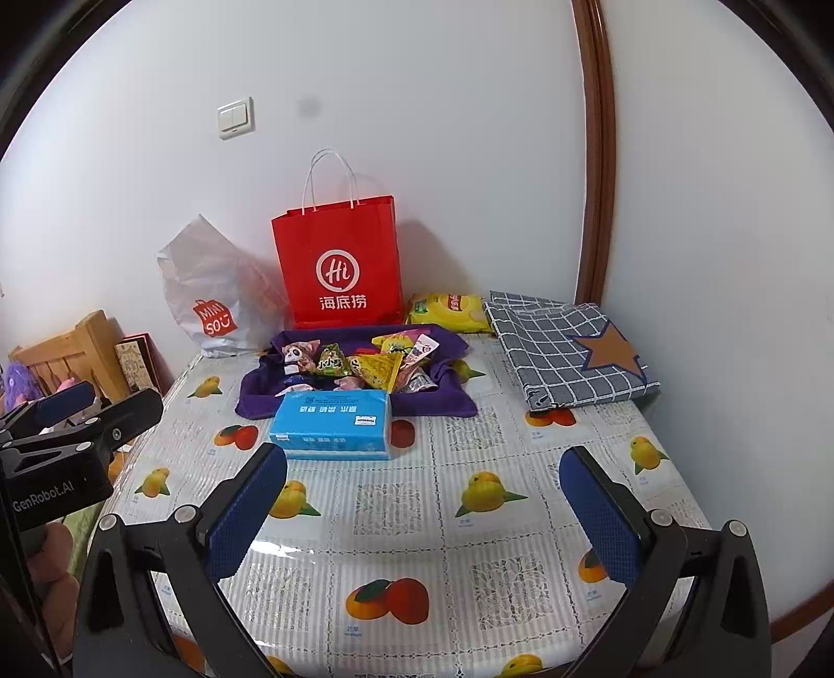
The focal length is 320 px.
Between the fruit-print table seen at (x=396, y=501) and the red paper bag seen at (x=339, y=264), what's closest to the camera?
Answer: Going with the fruit-print table.
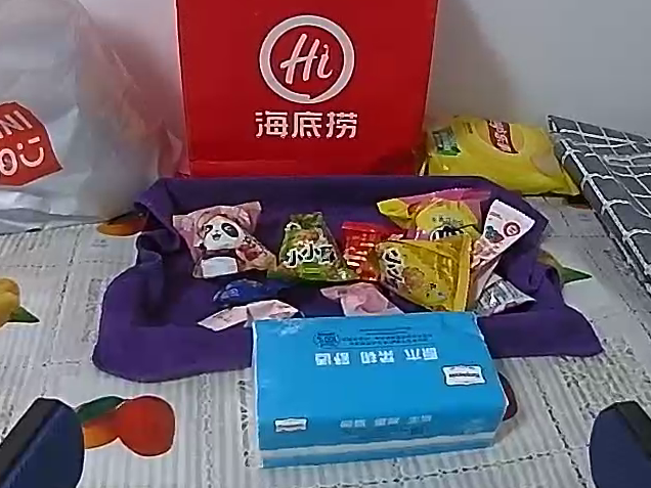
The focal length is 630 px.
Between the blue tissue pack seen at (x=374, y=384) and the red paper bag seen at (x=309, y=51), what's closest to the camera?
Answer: Going with the blue tissue pack.
